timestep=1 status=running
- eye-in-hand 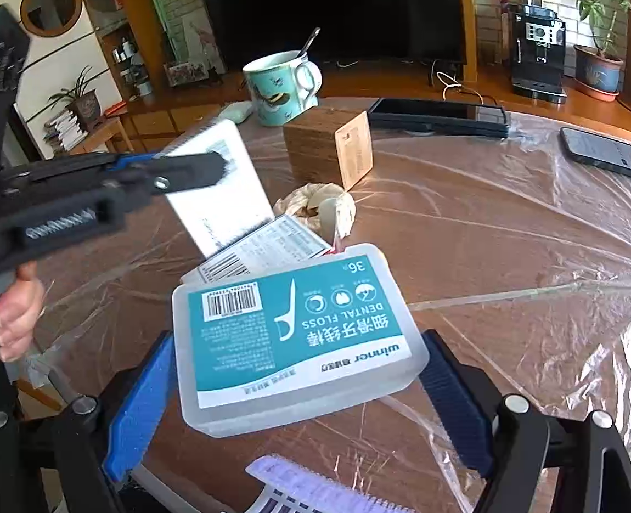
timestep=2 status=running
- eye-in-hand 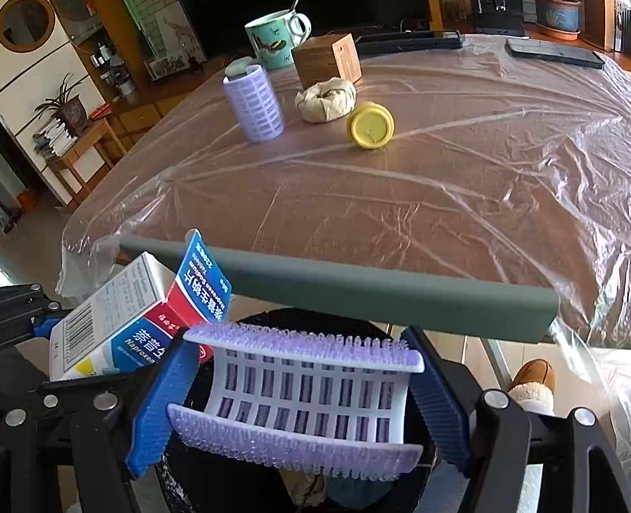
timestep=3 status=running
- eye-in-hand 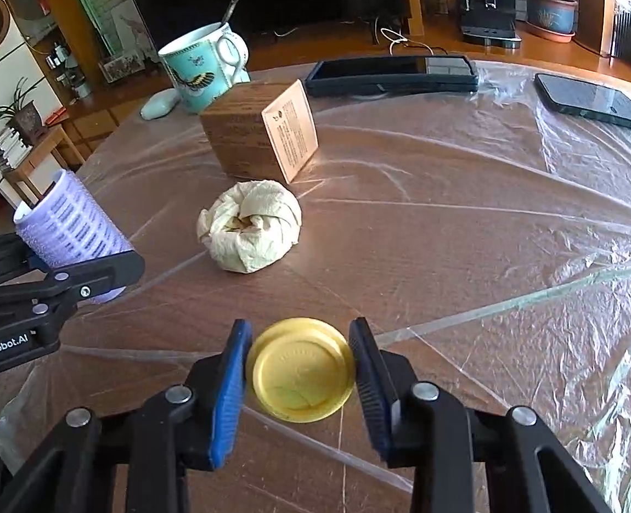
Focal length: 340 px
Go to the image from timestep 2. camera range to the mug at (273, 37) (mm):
418
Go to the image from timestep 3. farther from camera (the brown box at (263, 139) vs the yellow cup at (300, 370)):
brown box
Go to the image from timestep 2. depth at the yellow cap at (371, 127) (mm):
240
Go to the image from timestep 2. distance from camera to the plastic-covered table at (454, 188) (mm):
204
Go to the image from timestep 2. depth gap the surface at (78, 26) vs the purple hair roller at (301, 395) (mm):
1620
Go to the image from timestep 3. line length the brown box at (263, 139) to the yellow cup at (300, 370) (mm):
142
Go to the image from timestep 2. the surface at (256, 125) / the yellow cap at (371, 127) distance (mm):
117
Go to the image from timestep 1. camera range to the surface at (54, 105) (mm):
1740
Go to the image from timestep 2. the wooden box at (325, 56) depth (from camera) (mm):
314
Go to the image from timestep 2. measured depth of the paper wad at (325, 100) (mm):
288
